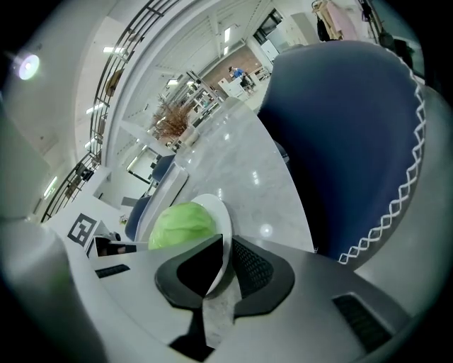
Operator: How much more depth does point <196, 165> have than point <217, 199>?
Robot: 6.8 inches
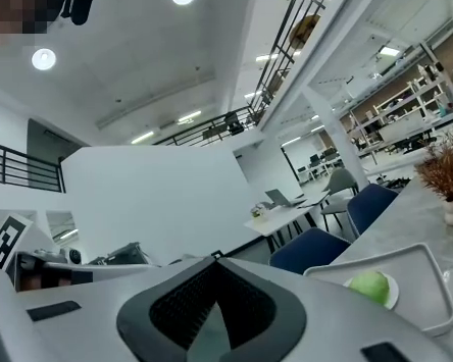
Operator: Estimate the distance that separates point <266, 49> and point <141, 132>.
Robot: 269.1 inches
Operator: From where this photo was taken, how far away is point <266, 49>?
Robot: 192.1 inches
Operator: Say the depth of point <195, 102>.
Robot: 266.0 inches
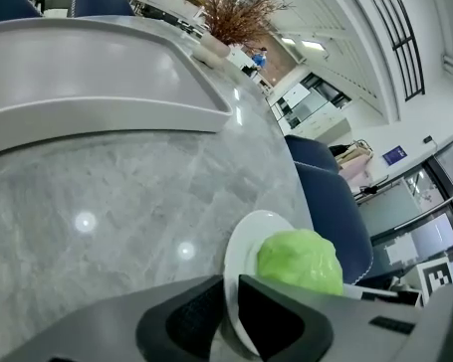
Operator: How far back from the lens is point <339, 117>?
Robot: 117.8 inches
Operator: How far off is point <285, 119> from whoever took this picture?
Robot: 202.9 inches
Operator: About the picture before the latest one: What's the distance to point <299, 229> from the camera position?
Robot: 79.5 inches
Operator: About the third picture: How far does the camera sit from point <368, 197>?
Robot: 89.3 inches
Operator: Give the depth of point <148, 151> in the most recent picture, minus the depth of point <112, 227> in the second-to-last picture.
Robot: -96.6 inches
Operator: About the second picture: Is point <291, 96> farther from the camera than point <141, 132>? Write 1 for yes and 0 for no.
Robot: 0
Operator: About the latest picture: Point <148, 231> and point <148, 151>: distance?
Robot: 2.7 inches
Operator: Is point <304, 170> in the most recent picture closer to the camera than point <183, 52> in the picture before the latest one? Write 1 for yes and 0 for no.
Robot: 1
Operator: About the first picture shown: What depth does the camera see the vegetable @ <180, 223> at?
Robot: 4.0 inches
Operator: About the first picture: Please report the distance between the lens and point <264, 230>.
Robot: 3.9 inches
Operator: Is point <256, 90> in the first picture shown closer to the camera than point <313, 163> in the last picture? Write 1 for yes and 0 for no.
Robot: 0
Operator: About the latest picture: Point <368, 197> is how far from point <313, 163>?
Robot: 114.6 inches
